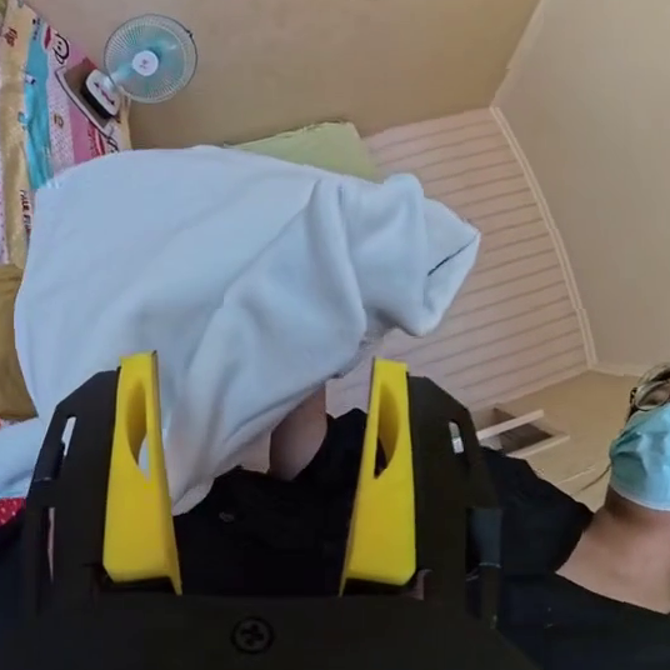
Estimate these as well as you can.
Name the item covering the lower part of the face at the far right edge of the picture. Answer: A light blue face mask
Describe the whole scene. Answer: A gripper with yellow fingers faces a large piece of white fabric held up in a room with beige walls. A fan and a clothes iron are at the upper left on a colorful patterned cloth. A person in dark clothing and a face mask is partly visible at the right.
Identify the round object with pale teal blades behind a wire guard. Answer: It is a small electric fan.
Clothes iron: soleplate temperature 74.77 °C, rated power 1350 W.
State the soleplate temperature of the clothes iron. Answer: The clothes iron's soleplate temperature is 74.77 °C.
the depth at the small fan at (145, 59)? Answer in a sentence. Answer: The camera sees the small fan at (145, 59) at a depth of 98 cm.
